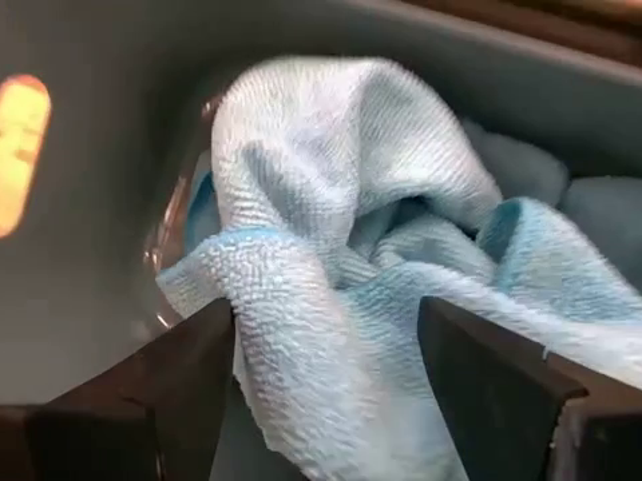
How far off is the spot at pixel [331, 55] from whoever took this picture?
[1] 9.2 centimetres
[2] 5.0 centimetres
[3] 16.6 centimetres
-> 3
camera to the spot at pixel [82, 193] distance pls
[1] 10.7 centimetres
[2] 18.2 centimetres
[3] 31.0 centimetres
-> 2
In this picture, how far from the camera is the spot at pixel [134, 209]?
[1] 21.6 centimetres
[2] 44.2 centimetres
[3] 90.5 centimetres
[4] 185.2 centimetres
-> 1
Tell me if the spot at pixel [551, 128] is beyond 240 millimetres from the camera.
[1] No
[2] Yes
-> 1
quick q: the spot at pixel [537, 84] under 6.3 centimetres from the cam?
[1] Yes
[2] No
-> 2
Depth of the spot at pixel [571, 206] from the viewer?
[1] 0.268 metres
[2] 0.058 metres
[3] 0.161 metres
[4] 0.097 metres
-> 3
